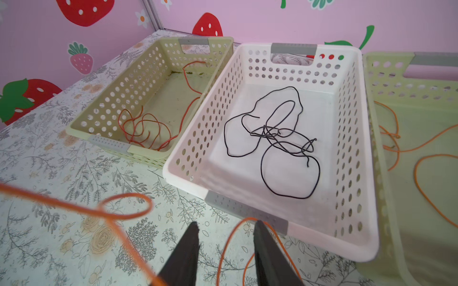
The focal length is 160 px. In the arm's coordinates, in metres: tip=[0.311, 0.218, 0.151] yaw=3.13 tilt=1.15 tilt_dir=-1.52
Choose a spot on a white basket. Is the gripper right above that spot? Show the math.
White basket: at (223, 179)
Going straight down, the gripper lands at: (239, 255)
Gap right in the image ~ -0.020 m
Gap up in the image ~ 0.094 m
Image right, in the arm's axes = (cos(yaw), sin(yaw)) = (cos(3.13), sin(3.13)) = (-1.000, 0.012)
Image up, in the arm's axes = (-sin(yaw), cos(yaw)) = (-0.012, -1.000)
Move = gap right * image right + gap up * image up = -0.020 * (-1.000, 0.012) + 0.094 * (-0.012, -1.000) = (0.019, -0.094) m
Goal = tip + move = (0.311, 0.218) + (0.019, -0.094) = (0.330, 0.124) m
Length of the move = sqrt(0.019**2 + (-0.094)**2) = 0.096 m
Lined up (within 0.02 m)? 0.096 >= 0.02, so no
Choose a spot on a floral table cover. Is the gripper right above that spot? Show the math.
Floral table cover: at (61, 247)
Going straight down, the gripper lands at: (239, 255)
Gap right in the image ~ -0.267 m
Gap up in the image ~ 0.013 m
Image right, in the arm's axes = (cos(yaw), sin(yaw)) = (cos(3.13), sin(3.13)) = (-1.000, 0.012)
Image up, in the arm's axes = (-sin(yaw), cos(yaw)) = (-0.012, -1.000)
Move = gap right * image right + gap up * image up = -0.267 * (-1.000, 0.012) + 0.013 * (-0.012, -1.000) = (0.267, -0.016) m
Goal = tip + move = (0.311, 0.218) + (0.267, -0.016) = (0.578, 0.202) m
Length of the move = sqrt(0.267**2 + (-0.016)**2) = 0.267 m
Lined up (within 0.02 m)? 0.267 >= 0.02, so no
